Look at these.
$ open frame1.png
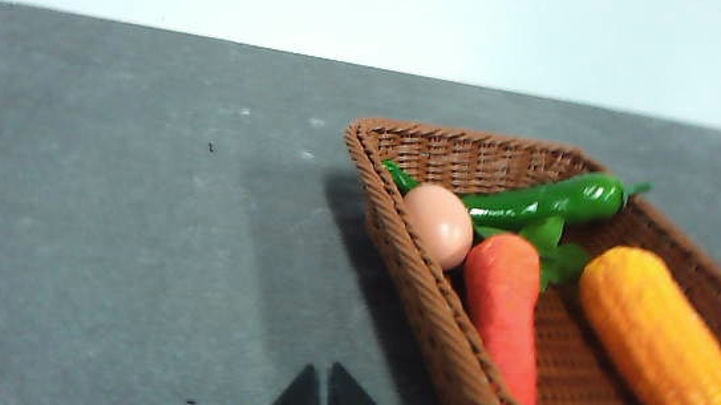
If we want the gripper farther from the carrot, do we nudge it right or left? left
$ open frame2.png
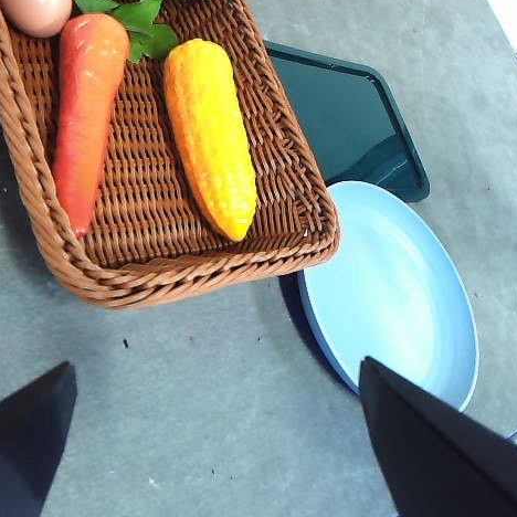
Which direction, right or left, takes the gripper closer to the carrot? left
